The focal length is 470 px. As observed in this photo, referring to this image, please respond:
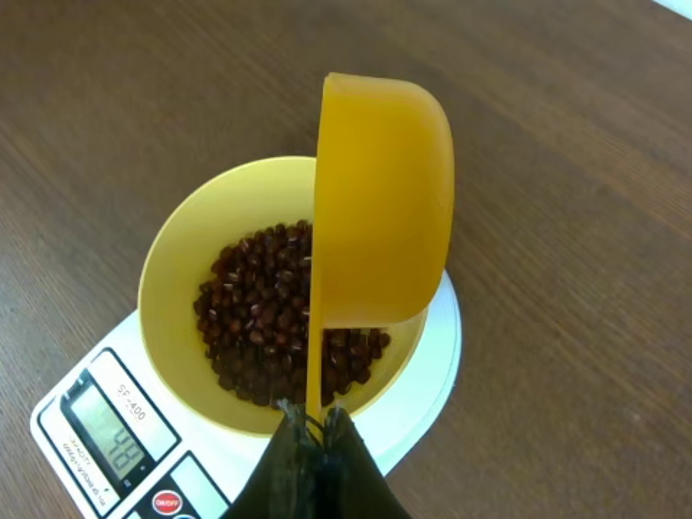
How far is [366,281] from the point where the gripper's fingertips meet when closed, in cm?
3.2

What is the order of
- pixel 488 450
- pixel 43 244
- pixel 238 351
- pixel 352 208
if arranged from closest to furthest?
pixel 352 208, pixel 238 351, pixel 488 450, pixel 43 244

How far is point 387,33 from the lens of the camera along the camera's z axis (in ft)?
1.148

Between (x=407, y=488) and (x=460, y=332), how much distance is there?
0.281 feet

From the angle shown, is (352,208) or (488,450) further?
(488,450)

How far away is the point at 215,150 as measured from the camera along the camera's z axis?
1.049 feet

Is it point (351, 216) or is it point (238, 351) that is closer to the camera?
point (351, 216)

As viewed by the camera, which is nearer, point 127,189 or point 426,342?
point 426,342

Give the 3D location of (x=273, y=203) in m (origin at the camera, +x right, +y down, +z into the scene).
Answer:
(-0.036, -0.027, 0.231)

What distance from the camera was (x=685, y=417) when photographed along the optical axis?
0.242 metres

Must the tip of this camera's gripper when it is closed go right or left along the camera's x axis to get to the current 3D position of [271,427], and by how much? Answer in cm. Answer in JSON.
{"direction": "left", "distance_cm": 2.4}

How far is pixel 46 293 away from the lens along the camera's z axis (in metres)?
0.286

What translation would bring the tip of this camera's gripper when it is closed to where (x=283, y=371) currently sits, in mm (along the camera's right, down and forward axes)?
(-24, 16, 118)

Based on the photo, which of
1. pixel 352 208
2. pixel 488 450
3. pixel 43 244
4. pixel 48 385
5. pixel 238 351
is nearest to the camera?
pixel 352 208

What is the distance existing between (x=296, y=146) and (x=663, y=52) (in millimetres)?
260

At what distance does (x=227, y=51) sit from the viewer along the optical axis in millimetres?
354

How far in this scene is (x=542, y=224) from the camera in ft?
0.937

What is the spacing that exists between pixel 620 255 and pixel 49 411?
33.0 cm

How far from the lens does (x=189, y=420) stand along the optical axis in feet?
0.756

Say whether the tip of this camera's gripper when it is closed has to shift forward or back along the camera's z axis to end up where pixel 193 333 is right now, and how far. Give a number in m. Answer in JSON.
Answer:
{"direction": "forward", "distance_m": 0.120}

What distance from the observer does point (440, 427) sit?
0.806 ft

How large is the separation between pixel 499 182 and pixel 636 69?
13.2 cm

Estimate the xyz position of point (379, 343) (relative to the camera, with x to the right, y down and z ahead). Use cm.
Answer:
(1.5, 3.8, 21.4)

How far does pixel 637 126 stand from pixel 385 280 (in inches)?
11.30

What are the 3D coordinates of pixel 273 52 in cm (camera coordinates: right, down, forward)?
(-5.5, -15.6, 35.0)

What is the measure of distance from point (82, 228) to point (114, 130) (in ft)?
0.260

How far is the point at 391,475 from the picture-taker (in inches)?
9.39
